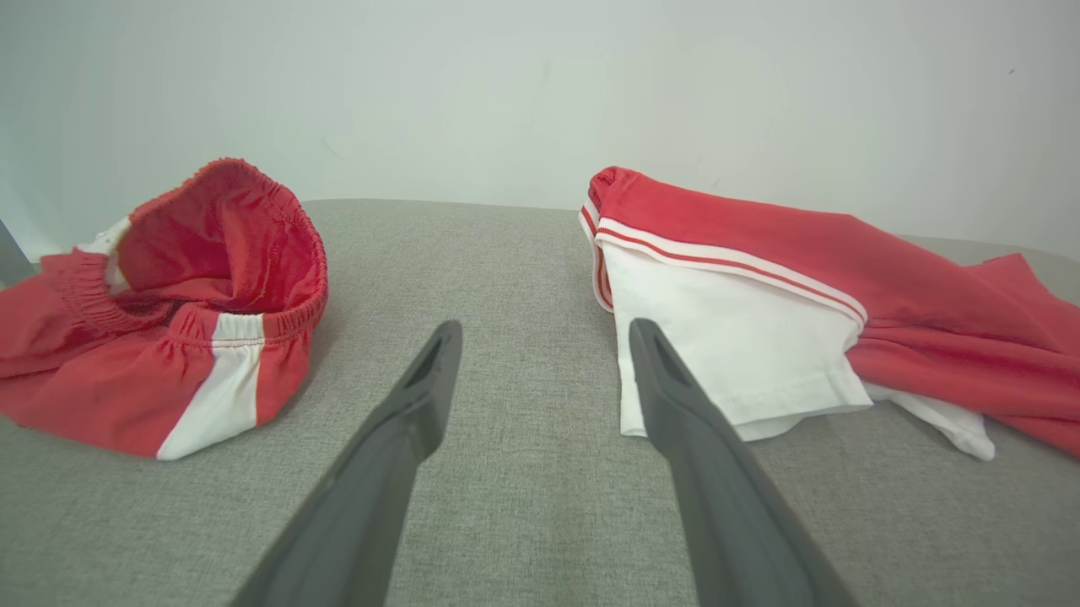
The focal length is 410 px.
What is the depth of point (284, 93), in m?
0.592
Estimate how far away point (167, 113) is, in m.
0.604
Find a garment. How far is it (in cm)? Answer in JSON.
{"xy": [192, 255], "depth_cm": 23.3}
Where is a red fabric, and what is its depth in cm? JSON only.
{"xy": [969, 340], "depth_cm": 22.8}
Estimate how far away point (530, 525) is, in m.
0.181
